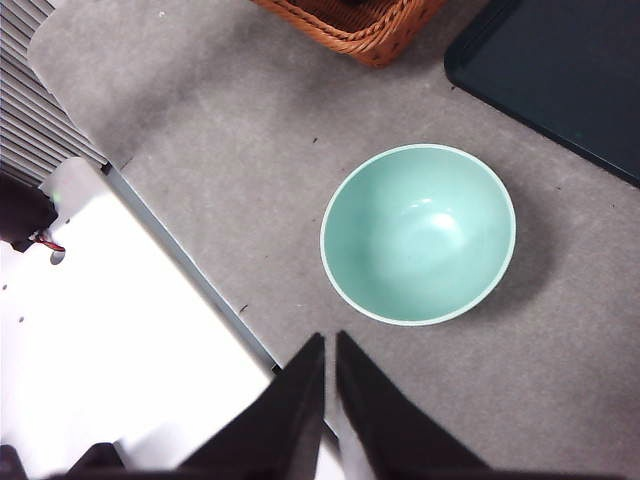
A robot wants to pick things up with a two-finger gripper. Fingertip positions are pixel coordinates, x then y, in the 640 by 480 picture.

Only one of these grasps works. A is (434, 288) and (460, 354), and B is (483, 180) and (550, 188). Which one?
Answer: A

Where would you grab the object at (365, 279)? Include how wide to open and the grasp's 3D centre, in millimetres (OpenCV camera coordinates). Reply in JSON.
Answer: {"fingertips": [[469, 253], [537, 263]], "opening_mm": 40, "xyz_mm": [108, 12, 280]}

